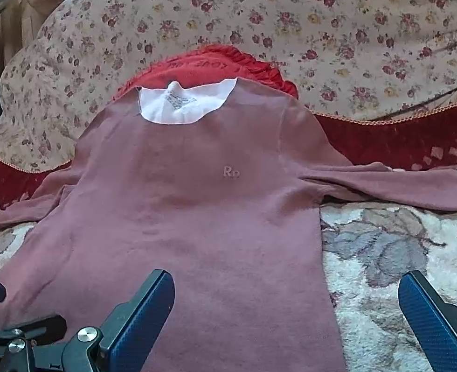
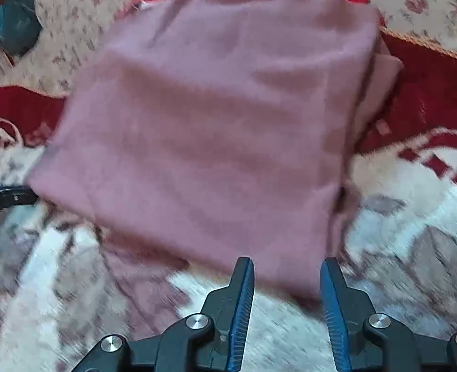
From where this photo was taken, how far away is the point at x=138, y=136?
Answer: The distance between the lens and the point at x=138, y=136 is 10.4 inches.
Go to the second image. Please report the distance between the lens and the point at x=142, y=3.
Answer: The camera sees the point at x=142, y=3 at a depth of 12.1 inches.
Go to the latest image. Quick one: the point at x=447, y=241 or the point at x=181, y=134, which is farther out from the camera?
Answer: When the point at x=181, y=134 and the point at x=447, y=241 are compared by camera distance, the farther is the point at x=181, y=134.
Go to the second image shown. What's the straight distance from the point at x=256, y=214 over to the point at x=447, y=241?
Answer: The distance from the point at x=256, y=214 to the point at x=447, y=241 is 5.2 inches.
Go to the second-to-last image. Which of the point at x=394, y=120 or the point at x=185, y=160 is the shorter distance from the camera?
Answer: When the point at x=394, y=120 and the point at x=185, y=160 are compared by distance to the camera, the closer is the point at x=185, y=160.
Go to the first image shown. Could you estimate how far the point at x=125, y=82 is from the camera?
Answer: The point at x=125, y=82 appears at a camera distance of 23.2 inches.
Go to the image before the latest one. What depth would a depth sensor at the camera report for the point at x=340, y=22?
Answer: In camera coordinates, the point at x=340, y=22 has a depth of 19.2 inches.
